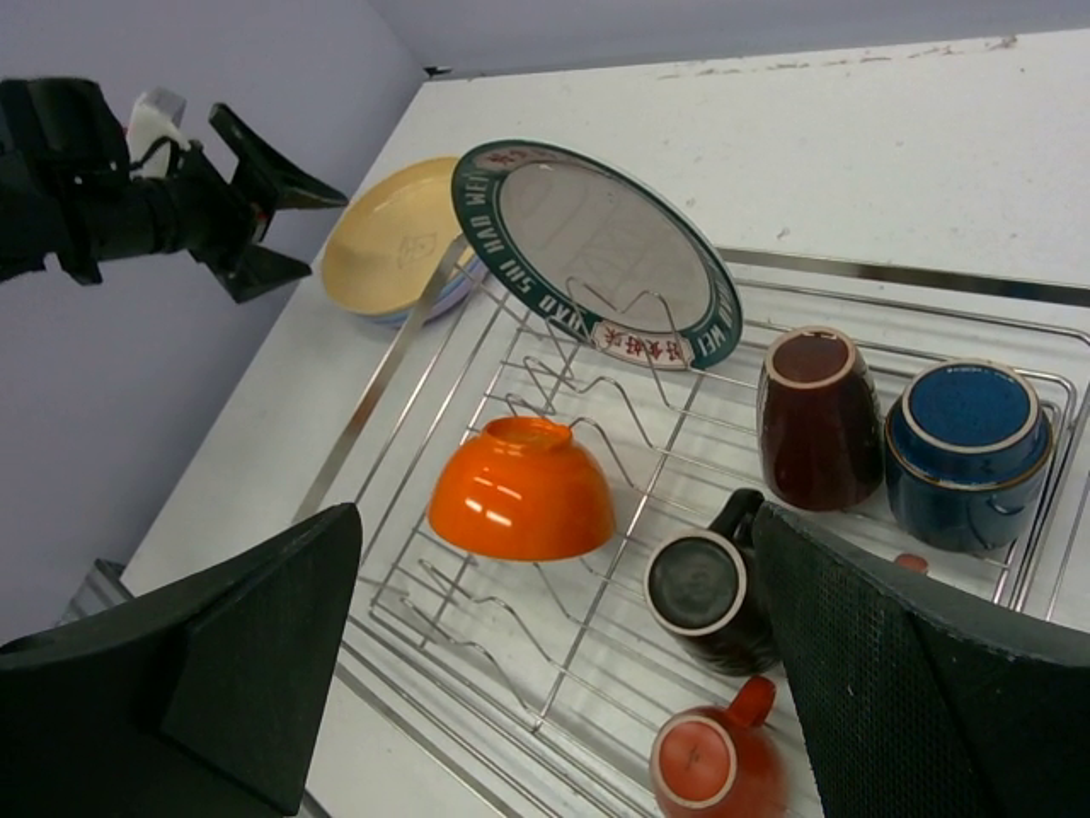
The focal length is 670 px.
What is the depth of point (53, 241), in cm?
44.5
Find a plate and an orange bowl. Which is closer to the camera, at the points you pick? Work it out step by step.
Plate: pixel (588, 247), depth ≈ 41.1 cm
Orange bowl: pixel (520, 495), depth ≈ 37.0 cm
Depths: 37.0 < 41.1
Closer to the camera: orange bowl
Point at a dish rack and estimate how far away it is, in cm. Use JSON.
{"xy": [535, 677], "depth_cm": 43.6}
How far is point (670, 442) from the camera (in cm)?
45.4
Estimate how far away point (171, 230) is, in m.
0.510
